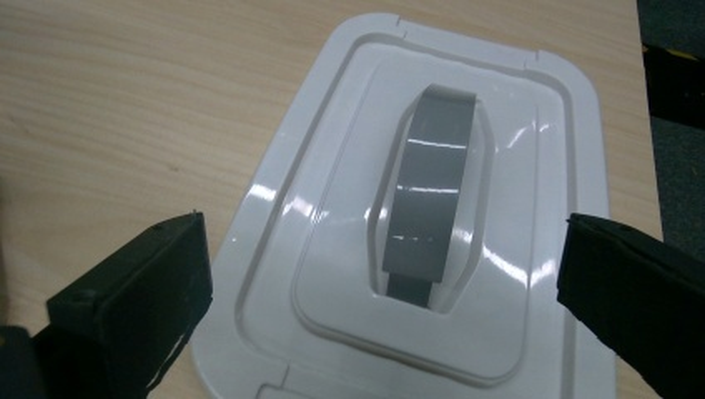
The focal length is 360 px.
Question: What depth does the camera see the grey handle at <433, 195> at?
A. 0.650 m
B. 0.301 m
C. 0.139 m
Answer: C.

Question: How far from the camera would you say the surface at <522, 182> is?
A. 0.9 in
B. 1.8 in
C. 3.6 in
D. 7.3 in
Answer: D.

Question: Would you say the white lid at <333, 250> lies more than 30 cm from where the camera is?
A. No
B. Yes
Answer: A.

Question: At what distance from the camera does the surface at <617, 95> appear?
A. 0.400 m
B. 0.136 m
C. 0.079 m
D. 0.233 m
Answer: D.

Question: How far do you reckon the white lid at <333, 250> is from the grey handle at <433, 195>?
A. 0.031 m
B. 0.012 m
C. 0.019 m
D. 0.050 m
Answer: D.

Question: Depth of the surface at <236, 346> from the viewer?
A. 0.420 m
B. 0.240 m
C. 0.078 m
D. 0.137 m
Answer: D.

